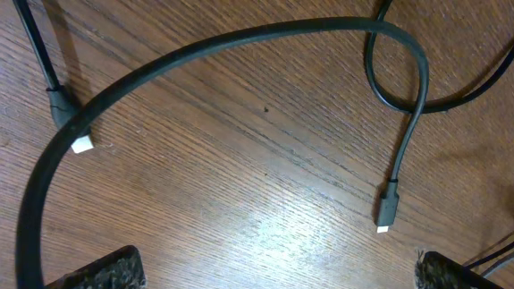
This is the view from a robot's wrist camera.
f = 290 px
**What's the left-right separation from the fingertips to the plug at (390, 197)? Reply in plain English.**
Something like 6.5 centimeters right.

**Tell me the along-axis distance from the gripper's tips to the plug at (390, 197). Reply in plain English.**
8.1 centimeters from the fingertips.

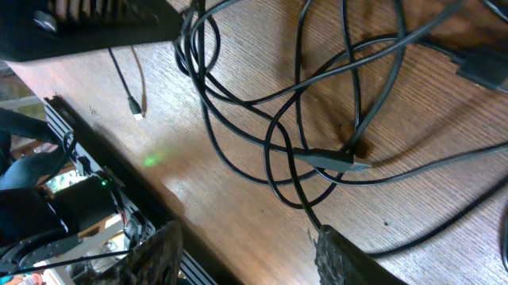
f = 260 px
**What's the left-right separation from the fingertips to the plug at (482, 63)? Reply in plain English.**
Something like 10.6 centimeters right.

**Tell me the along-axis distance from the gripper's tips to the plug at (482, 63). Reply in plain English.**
5.1 centimeters from the fingertips.

